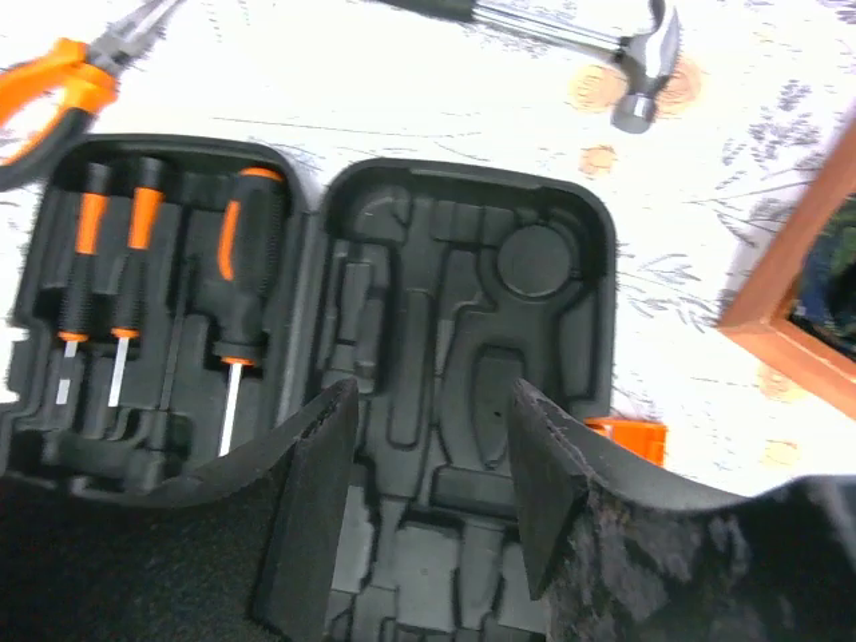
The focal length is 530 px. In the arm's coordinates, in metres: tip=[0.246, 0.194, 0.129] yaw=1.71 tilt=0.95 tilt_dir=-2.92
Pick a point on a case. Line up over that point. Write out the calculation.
Case: at (438, 281)
Going straight down, the gripper lands at: (459, 380)
Error right in the image ~ -0.011 m
Error up in the image ~ 0.050 m
Image right, in the arm's axes = (cos(yaw), sin(yaw)) = (cos(1.71), sin(1.71)) = (-0.139, 0.990)
Image up, in the arm's axes = (-sin(yaw), cos(yaw)) = (-0.990, -0.139)
Move = error right * image right + error up * image up = -0.011 * (-0.139, 0.990) + 0.050 * (-0.990, -0.139) = (-0.048, -0.018) m
Goal = tip + move = (0.246, 0.194) + (-0.048, -0.018) = (0.198, 0.176) m
Length of the move = sqrt((-0.048)**2 + (-0.018)**2) = 0.051 m
Lined up to begin with (within 0.02 m)? 0.051 >= 0.02, so no
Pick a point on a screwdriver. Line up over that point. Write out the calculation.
Screwdriver: at (147, 194)
Going straight down, the gripper lands at: (459, 380)
Error right in the image ~ -0.160 m
Error up in the image ~ 0.096 m
Image right, in the arm's axes = (cos(yaw), sin(yaw)) = (cos(1.71), sin(1.71)) = (-0.139, 0.990)
Image up, in the arm's axes = (-sin(yaw), cos(yaw)) = (-0.990, -0.139)
Move = error right * image right + error up * image up = -0.160 * (-0.139, 0.990) + 0.096 * (-0.990, -0.139) = (-0.073, -0.172) m
Goal = tip + move = (0.246, 0.194) + (-0.073, -0.172) = (0.173, 0.022) m
Length of the move = sqrt((-0.073)**2 + (-0.172)**2) = 0.187 m
Lined up to begin with (within 0.02 m)? 0.187 >= 0.02, so no
